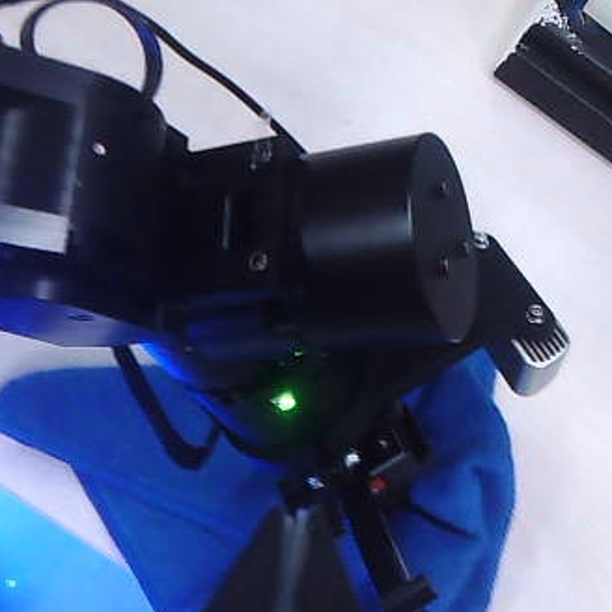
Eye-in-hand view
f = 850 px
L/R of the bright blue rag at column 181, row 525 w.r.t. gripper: left
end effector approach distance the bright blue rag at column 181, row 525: 172 mm
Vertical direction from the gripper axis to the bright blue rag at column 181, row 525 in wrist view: down
